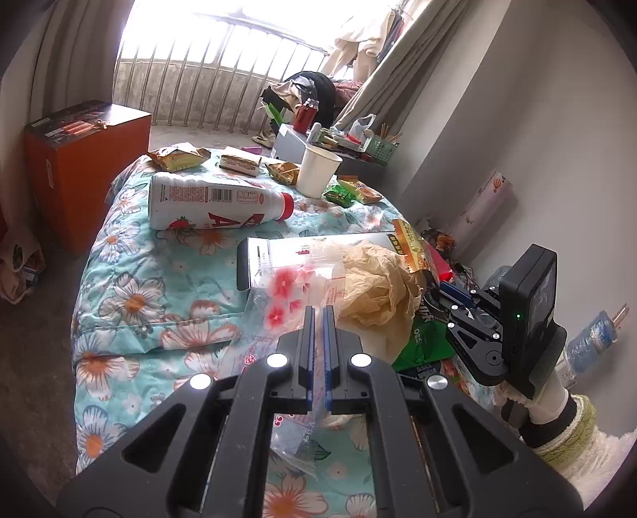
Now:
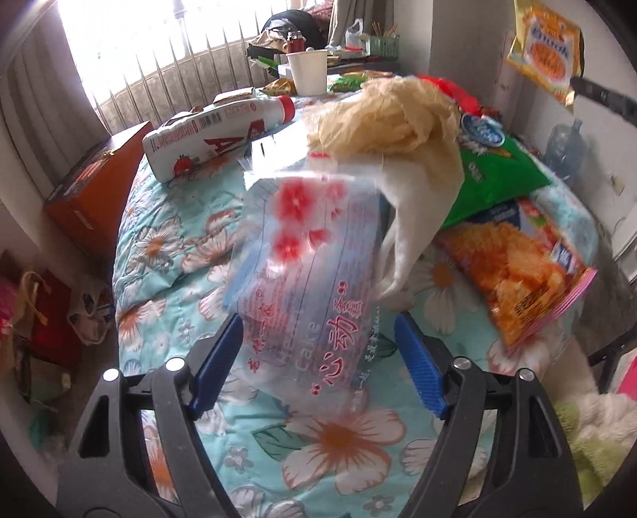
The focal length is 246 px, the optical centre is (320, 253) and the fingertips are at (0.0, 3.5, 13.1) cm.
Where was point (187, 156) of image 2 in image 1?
[187, 220]
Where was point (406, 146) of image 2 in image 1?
[379, 318]
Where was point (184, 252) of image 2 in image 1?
[164, 326]
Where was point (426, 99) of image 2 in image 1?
[407, 277]
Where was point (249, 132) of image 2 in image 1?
[247, 221]
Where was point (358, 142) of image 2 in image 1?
[348, 310]
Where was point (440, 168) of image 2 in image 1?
[395, 339]
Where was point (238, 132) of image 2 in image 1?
[239, 217]
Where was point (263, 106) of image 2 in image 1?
[270, 200]
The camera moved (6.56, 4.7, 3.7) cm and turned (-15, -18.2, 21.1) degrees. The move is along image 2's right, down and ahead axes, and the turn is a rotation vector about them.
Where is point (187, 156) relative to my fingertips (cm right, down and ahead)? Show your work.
Match in image 1: (187, 220)
Lens distortion: too large to triangulate
Depth by eye ≈ 23.1 cm
Right of the camera ≈ -15.0 cm
Down from the camera ≈ -10.9 cm
Offset = (right, down, depth) - fingertips = (-15.0, -10.9, 23.1) - (0.0, 3.5, 13.1) = (-15.0, -14.4, 10.0) cm
Is that point where the fingertips would close? no
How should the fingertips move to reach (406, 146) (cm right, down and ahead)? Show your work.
Match in image 1: (379, 318)
Lens distortion: large, but it mostly cancels out here
Without the rotation = (379, 318) rotated by (15, 18.2, -21.1) degrees = (479, 214)
Shift in x = 479 - 406 = 73 px
Pixels from centre = 479 - 320 = 159 px
Depth = (focal length · move right - pixels from centre · move ahead) / shift = (246 · 6.56 - 159 · 3.7) / 73 = (1613.76 - 588.3) / 73 = 1025.46 / 73 = 14.0 cm
Right of the camera ≈ 5.5 cm
Down from the camera ≈ -6.9 cm
Offset = (right, down, depth) - fingertips = (5.5, -6.9, 14.0) - (0.0, 3.5, 13.1) = (5.5, -10.4, 0.9) cm
Is that point where the fingertips would close? no
